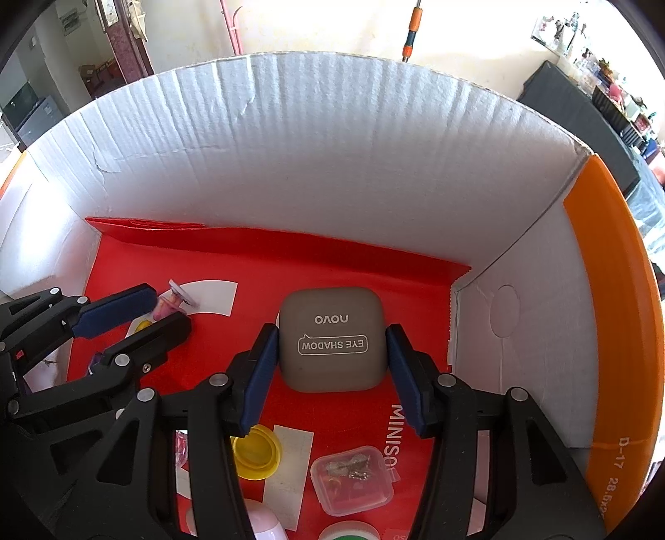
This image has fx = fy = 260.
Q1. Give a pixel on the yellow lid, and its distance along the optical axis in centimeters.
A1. (257, 455), 10 centimetres

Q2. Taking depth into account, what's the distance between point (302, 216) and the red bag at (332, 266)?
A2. Approx. 4 centimetres

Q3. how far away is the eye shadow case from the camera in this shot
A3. Approx. 11 centimetres

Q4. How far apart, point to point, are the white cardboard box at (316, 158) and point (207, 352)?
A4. Approx. 11 centimetres

